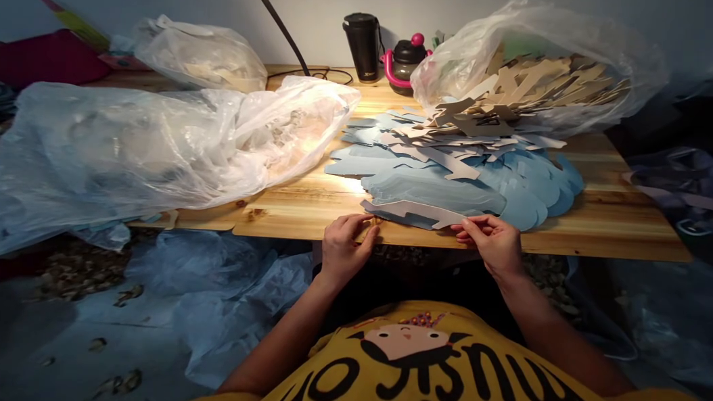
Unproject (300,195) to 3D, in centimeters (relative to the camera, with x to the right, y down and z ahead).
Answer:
(-10.6, -1.3, 44.2)

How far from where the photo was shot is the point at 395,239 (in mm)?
368

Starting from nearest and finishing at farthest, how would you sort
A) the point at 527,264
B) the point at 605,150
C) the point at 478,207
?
the point at 478,207
the point at 605,150
the point at 527,264

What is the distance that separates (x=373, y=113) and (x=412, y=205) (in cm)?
38.3

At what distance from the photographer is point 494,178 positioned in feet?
1.13

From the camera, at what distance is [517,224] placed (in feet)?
1.08

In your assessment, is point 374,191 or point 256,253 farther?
point 256,253

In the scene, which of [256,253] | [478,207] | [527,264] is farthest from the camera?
[256,253]

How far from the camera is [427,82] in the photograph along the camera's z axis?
49.0cm

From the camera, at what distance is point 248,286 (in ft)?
3.14

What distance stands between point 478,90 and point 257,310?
3.895ft

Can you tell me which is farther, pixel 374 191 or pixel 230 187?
pixel 230 187

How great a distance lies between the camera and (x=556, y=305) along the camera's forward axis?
23.80 inches

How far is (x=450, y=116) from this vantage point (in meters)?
0.32

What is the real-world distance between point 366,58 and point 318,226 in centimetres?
62.1

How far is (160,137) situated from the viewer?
39.0 cm

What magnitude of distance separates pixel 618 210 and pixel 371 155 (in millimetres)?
500

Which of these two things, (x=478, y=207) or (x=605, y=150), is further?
(x=605, y=150)

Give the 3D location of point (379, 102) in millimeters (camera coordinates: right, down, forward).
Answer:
(67, -385, 596)

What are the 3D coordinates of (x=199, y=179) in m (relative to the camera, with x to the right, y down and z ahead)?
(-0.263, -0.050, 0.417)

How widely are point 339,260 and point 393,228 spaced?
11.7cm

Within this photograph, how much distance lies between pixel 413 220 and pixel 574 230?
29.2cm

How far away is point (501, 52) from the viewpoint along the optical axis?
1.268ft
